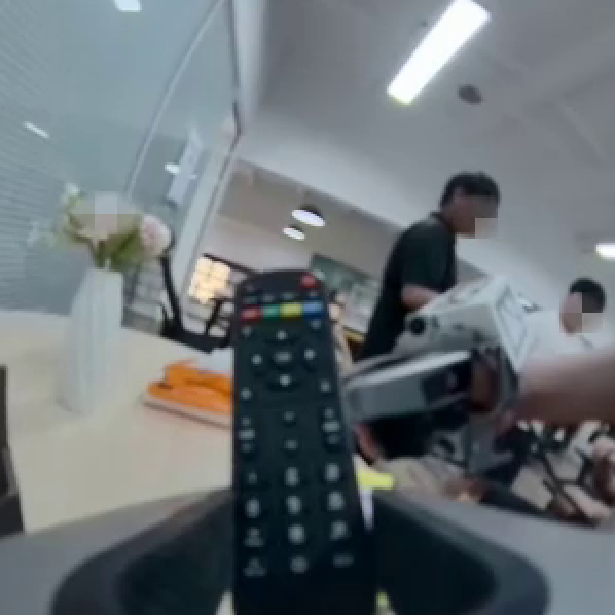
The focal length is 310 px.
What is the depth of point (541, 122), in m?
2.337
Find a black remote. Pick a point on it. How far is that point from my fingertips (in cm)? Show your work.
Where the fingertips would meet: at (321, 480), depth ≈ 11.0 cm
Black remote: at (303, 554), depth ≈ 8.5 cm
Ahead = object depth - fingertip depth = 8.5 - 11.0 = -2.5 cm
Right of the fingertips ≈ -0.7 cm
Down from the fingertips ≈ 1.4 cm
Distance = √(ahead² + right² + down²) = √((-2.5)² + (-0.7)² + 1.4²) = 2.9 cm
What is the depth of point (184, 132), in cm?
155.7
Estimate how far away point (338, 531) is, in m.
0.089
